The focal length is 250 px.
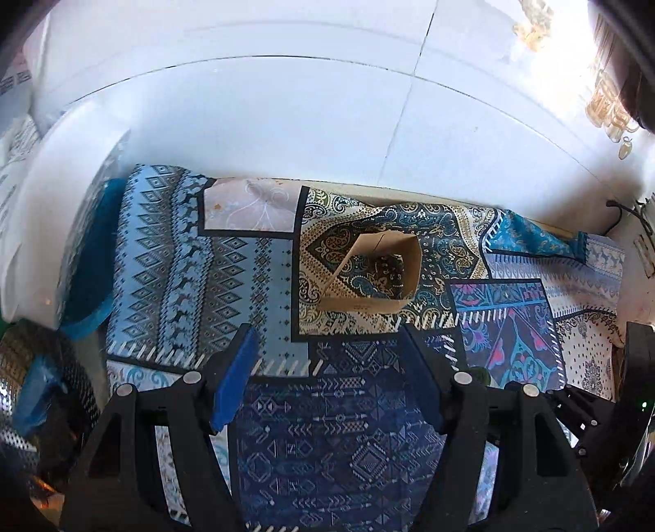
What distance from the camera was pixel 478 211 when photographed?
253mm

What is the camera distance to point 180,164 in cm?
18.6

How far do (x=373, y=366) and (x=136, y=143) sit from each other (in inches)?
11.32

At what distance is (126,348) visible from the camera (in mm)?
146

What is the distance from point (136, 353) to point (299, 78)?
0.245 meters

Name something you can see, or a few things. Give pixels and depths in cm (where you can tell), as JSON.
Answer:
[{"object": "white tiled wall", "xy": [287, 102], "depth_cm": 15.5}, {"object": "metal colander", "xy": [24, 389]}, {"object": "flattened brown cardboard box", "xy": [373, 274], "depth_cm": 24.4}]

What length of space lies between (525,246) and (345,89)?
13.01 inches

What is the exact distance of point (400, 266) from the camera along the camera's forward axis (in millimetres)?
253

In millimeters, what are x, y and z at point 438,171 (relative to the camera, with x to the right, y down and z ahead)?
(105, -88, 212)

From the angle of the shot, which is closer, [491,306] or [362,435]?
[362,435]

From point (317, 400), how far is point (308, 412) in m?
0.013

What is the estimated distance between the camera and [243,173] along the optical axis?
0.205 meters

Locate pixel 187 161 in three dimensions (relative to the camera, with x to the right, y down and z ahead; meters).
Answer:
(-0.125, -0.091, 0.185)

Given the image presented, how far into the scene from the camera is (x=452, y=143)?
0.604 ft

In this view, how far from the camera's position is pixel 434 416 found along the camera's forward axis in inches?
2.60

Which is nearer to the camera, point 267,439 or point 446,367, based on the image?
point 446,367

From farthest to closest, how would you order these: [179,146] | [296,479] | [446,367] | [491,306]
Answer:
[491,306]
[179,146]
[296,479]
[446,367]

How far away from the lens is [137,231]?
15.3cm
